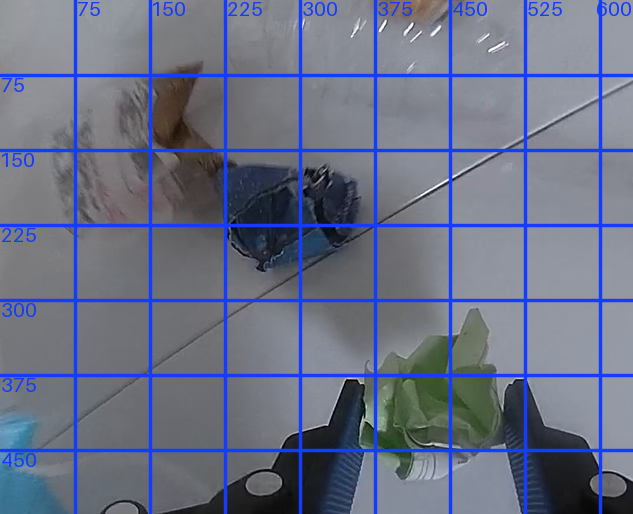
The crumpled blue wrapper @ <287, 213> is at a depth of 17.0 cm.
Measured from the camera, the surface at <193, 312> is 19.8 cm away.
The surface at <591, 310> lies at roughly 13.8 cm from the camera.
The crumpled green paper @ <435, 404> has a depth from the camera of 9.6 cm.
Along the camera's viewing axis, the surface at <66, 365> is 22.0 cm out.
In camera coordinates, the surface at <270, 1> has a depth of 26.4 cm.
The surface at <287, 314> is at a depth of 18.1 cm.
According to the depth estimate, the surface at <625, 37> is 17.0 cm from the camera.
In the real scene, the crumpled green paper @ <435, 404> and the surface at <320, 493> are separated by 3.3 cm, point to point.
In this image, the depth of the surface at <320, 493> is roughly 7.6 cm.
